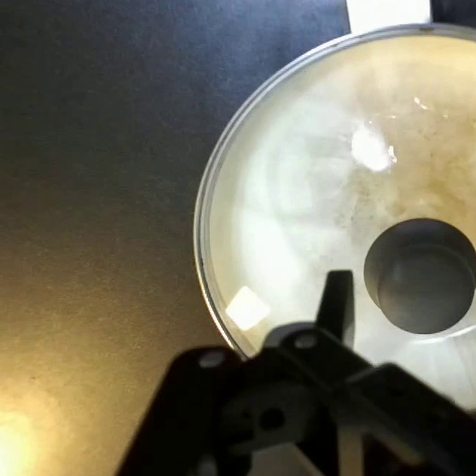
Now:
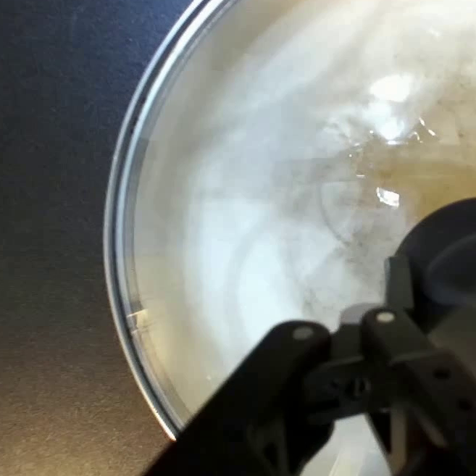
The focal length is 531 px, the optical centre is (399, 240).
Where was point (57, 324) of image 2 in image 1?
[135, 247]
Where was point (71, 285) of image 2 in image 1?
[148, 222]
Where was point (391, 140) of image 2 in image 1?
[386, 155]
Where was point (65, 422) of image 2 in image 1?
[133, 314]
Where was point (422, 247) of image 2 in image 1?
[393, 250]
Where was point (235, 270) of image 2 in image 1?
[265, 227]
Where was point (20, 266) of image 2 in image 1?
[114, 204]
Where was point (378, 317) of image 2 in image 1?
on the gripper
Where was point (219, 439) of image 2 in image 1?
on the gripper
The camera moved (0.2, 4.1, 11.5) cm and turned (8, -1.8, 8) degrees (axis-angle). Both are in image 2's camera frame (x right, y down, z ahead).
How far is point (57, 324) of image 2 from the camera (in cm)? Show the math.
Same point in image 1: (135, 247)
Lens distortion: small
Corrected for the turn = (135, 247) rotated by (-8, 1.8, -8) degrees = (160, 357)
Disparity in x = 160 - 57 = 103 px
Pixels from centre = 160 - 399 = -239 px
Depth = (focal length * move right - pixels from centre * move ahead) / disparity = (531 * 0.2 - (-239) * 11.5) / 103 = (106.2 - (-2748.5)) / 103 = 2854.7 / 103 = 27.7 cm
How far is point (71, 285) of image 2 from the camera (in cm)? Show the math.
Same point in image 1: (148, 222)
Lens distortion: small
Corrected for the turn = (148, 222) rotated by (-8, 1.8, -8) degrees = (171, 330)
Disparity in x = 171 - 71 = 100 px
Pixels from centre = 171 - 399 = -228 px
Depth = (focal length * move right - pixels from centre * move ahead) / disparity = (531 * 0.2 - (-228) * 11.5) / 100 = (106.2 - (-2622)) / 100 = 2728.2 / 100 = 27.3 cm
